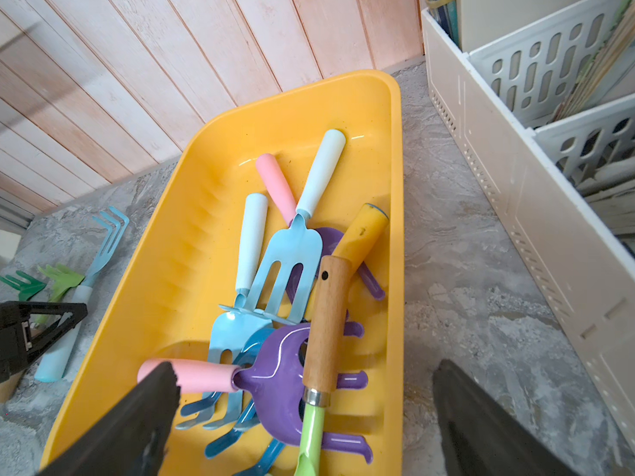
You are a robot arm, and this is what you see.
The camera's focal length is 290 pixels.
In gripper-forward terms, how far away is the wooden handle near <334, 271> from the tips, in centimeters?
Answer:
10.4
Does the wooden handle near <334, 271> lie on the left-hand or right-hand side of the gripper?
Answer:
right
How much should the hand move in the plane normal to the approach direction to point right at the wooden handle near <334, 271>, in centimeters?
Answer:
1.7 to the right; 3.9 down
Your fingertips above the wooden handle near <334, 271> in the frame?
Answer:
no
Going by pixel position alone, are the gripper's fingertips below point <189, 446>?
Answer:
no
